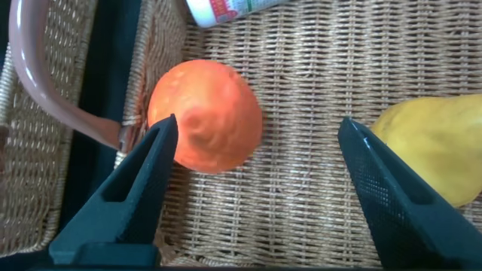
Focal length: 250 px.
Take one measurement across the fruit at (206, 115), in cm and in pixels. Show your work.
Real span ≈ 7.3 cm
Endpoints: (172, 69), (242, 162)
Apparent span = √((242 - 172)² + (162 - 69)²) = 116 px
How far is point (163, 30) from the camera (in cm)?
18.2
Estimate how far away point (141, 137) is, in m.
0.161
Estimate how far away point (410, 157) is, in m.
0.136
